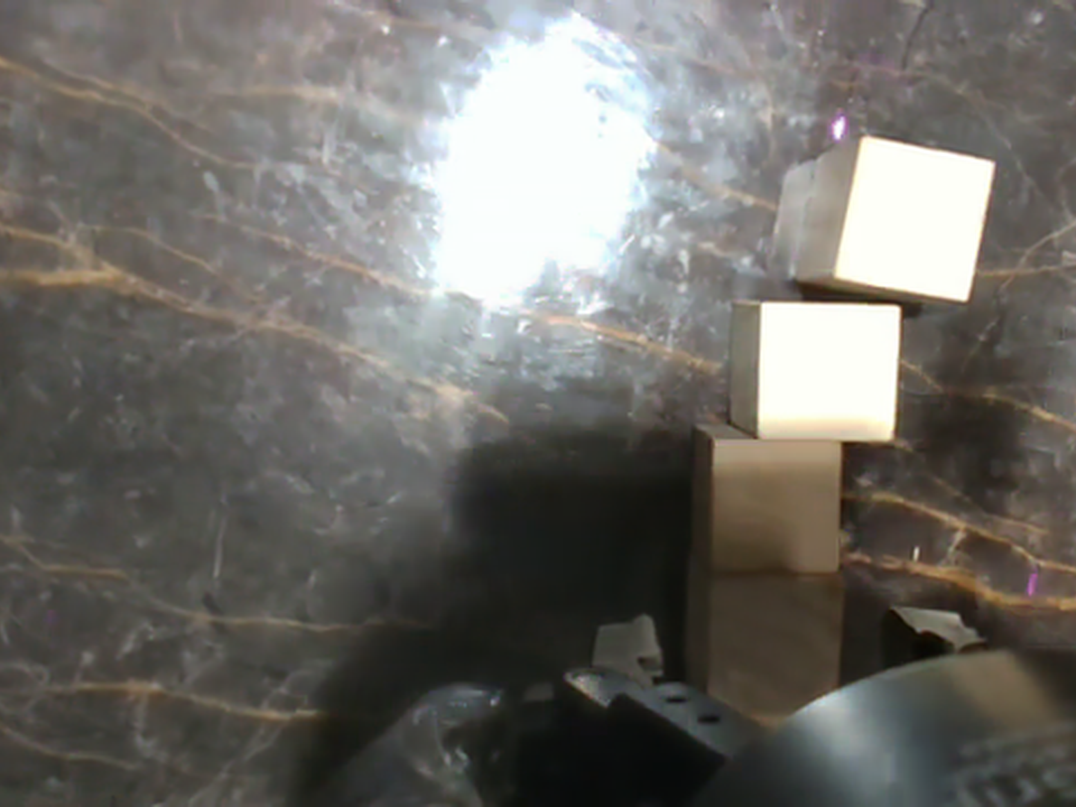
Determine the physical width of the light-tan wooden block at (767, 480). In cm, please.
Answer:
Approx. 3.2 cm
